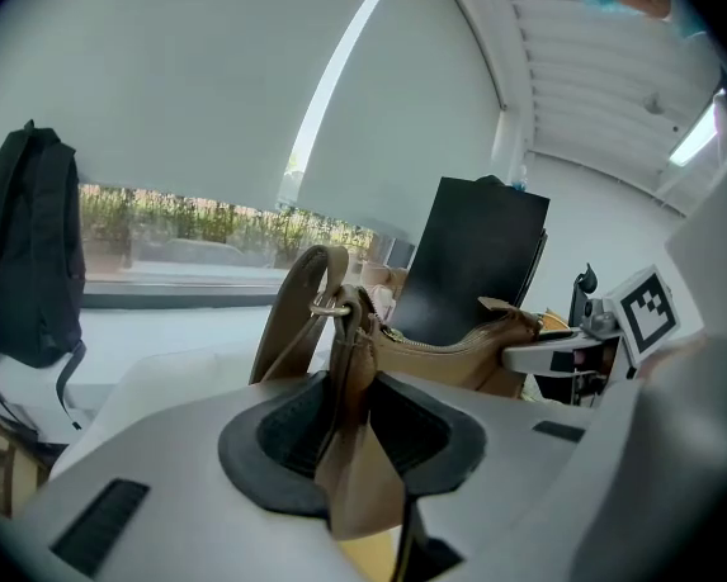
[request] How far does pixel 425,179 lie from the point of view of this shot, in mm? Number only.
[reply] 916
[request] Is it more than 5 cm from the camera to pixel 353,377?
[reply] Yes
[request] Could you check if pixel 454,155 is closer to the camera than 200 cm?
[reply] Yes
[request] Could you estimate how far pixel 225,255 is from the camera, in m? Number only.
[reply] 0.729
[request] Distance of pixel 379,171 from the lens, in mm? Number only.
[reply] 687
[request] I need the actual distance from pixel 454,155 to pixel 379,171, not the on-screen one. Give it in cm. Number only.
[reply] 74.9
